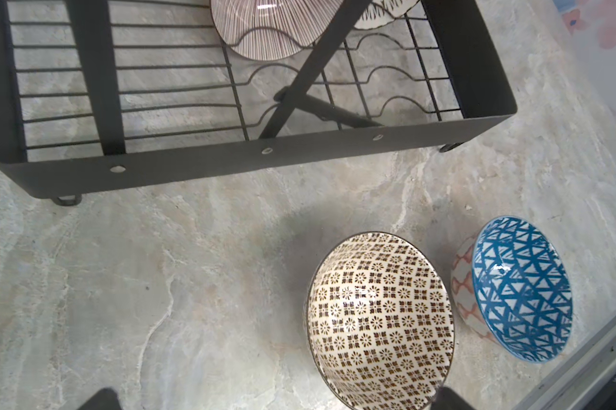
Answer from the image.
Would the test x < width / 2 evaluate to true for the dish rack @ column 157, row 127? yes
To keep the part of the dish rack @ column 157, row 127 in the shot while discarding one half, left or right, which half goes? right
